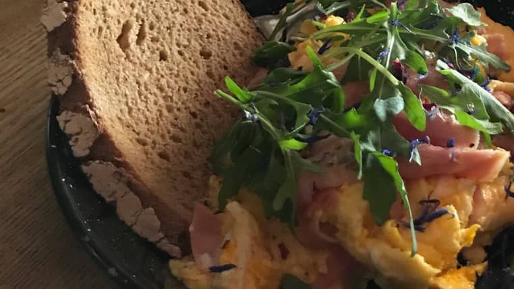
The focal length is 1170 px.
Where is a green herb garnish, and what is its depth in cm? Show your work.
Location: (369, 121)
Edge pixels: (216, 171), (479, 24)
Size in the image = sqrt((479 - 216)^2 + (171 - 24)^2) = 301 px
True size: about 9.7 cm
Depth = focal length * true size / size in the image = 1170 * 9.7 / 301 = 37.7 cm
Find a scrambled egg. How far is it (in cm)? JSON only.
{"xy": [388, 242], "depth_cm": 34.8}
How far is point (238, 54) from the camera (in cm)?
43.3
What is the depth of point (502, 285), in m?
0.36
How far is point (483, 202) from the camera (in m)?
0.37
